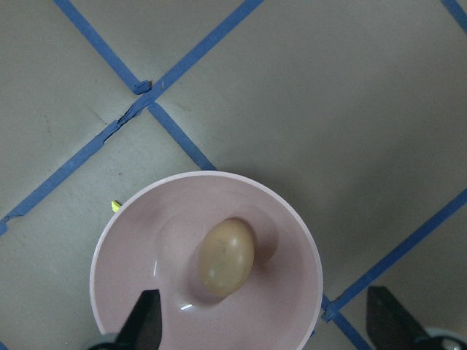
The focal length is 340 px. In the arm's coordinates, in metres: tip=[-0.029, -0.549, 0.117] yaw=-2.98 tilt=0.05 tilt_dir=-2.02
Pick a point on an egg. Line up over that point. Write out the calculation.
Egg: at (228, 246)
Where the gripper would land: (249, 246)
Error right in the image ~ -0.015 m
Error up in the image ~ 0.001 m
Image right, in the arm's axes = (cos(yaw), sin(yaw)) = (cos(-2.98), sin(-2.98)) = (-0.987, -0.161)
Image up, in the arm's axes = (-sin(yaw), cos(yaw)) = (0.161, -0.987)
Move = error right * image right + error up * image up = -0.015 * (-0.987, -0.161) + 0.001 * (0.161, -0.987) = (0.015, 0.001) m
Goal = tip + move = (-0.029, -0.549) + (0.015, 0.001) = (-0.014, -0.548) m
Distance to move = sqrt(0.015**2 + 0.001**2) = 0.015 m
Lined up before moving (within 0.02 m)? 0.015 < 0.02, so yes
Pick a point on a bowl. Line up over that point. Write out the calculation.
Bowl: at (148, 244)
Where the gripper would land: (249, 246)
Error right in the image ~ -0.077 m
Error up in the image ~ -0.003 m
Image right, in the arm's axes = (cos(yaw), sin(yaw)) = (cos(-2.98), sin(-2.98)) = (-0.987, -0.161)
Image up, in the arm's axes = (-sin(yaw), cos(yaw)) = (0.161, -0.987)
Move = error right * image right + error up * image up = -0.077 * (-0.987, -0.161) + (-0.003) * (0.161, -0.987) = (0.076, 0.015) m
Goal = tip + move = (-0.029, -0.549) + (0.076, 0.015) = (0.047, -0.534) m
Distance to move = sqrt(0.076**2 + 0.015**2) = 0.077 m
Lined up before moving (within 0.02 m)? 0.077 >= 0.02, so no
